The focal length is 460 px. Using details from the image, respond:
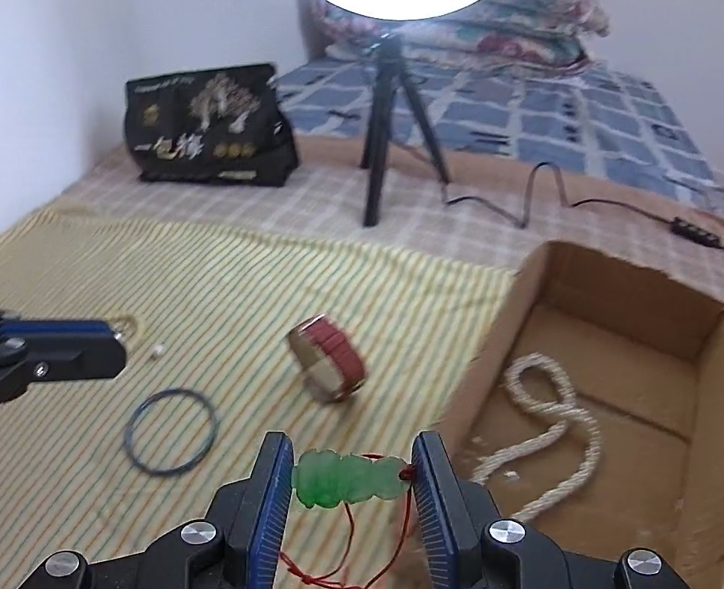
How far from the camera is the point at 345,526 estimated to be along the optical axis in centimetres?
23.7

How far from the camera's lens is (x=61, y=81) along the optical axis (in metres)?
0.537

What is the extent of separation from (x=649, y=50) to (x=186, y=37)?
140.8 cm

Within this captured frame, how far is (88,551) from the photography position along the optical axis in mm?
218

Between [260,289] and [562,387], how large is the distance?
25.7 cm

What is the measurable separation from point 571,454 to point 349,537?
0.479 ft

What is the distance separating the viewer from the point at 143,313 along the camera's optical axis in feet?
1.253

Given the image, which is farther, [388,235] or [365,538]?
[388,235]

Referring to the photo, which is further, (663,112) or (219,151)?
(663,112)

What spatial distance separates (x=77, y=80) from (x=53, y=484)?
60.6 centimetres

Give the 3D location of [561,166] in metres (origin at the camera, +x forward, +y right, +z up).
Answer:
(0.616, 0.290, 0.190)

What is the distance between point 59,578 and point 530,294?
1.113ft

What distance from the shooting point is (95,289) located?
16.05 inches

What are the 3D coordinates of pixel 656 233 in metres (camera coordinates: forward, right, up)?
(0.457, 0.342, 0.076)

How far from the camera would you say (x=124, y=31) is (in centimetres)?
61.4

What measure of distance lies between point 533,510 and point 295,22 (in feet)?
4.063

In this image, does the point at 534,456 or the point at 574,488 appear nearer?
the point at 574,488

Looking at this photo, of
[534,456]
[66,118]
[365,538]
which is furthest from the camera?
[66,118]

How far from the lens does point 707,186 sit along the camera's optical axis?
610 mm

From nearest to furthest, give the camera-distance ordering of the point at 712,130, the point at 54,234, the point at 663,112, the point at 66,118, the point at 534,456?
the point at 534,456 < the point at 54,234 < the point at 66,118 < the point at 663,112 < the point at 712,130

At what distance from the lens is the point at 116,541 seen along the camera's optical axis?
0.226 meters

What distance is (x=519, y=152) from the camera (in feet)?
2.164

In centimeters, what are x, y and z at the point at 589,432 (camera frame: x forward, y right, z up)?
(26.2, 14.7, -8.6)
